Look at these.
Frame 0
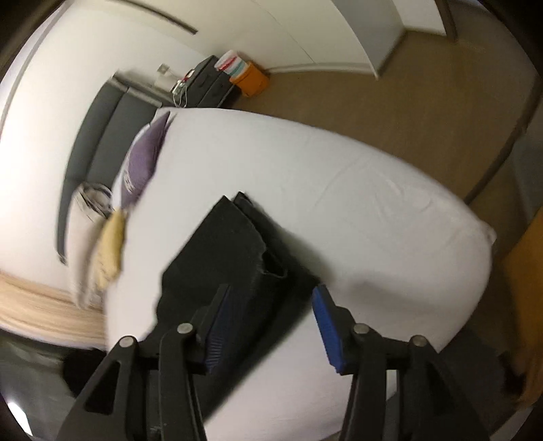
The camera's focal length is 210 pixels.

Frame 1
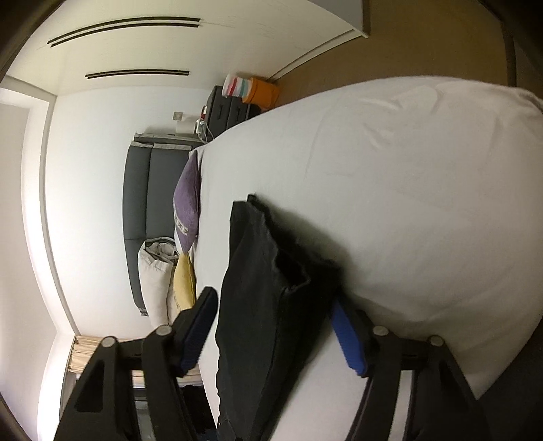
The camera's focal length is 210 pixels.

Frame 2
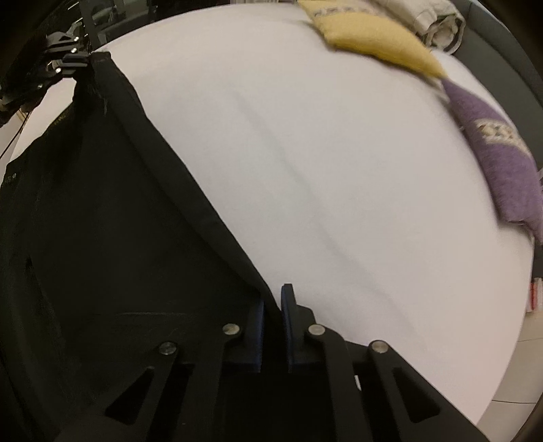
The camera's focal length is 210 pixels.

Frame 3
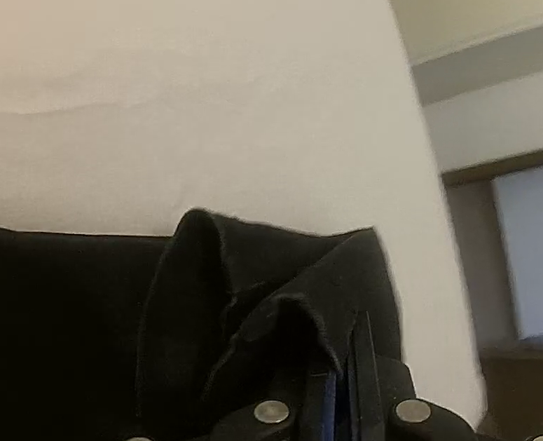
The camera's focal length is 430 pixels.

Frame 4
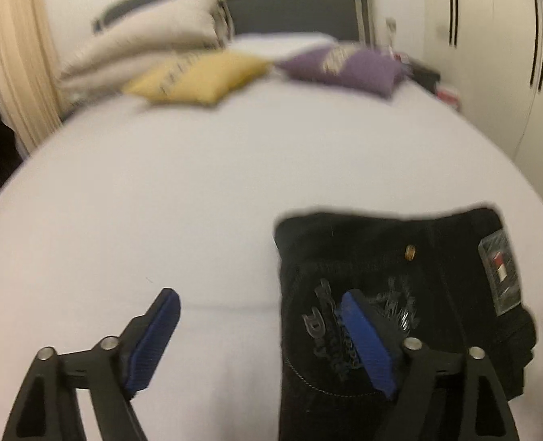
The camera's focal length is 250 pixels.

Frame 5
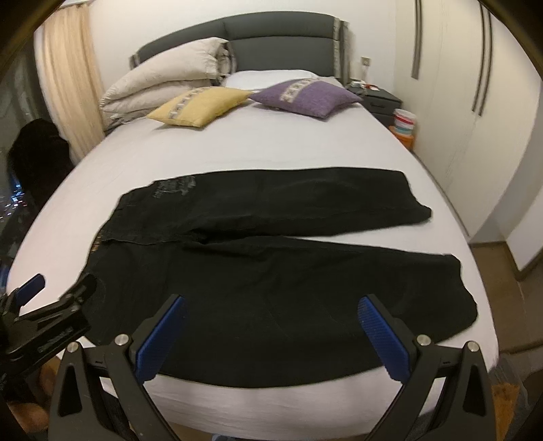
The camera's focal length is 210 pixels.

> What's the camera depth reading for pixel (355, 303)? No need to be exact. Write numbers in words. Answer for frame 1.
eleven centimetres
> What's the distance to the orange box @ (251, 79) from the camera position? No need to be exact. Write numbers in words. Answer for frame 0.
one hundred twenty-six centimetres
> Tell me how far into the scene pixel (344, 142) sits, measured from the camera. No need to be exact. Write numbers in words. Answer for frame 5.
fifty-seven centimetres
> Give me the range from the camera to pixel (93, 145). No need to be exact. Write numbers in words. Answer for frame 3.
seventeen centimetres
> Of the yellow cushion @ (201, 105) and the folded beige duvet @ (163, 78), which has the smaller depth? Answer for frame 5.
the yellow cushion
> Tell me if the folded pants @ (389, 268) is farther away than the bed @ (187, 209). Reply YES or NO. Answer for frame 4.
NO
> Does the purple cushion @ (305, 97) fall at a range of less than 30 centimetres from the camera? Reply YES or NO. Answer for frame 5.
NO
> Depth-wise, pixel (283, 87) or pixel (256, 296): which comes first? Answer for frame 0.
pixel (256, 296)
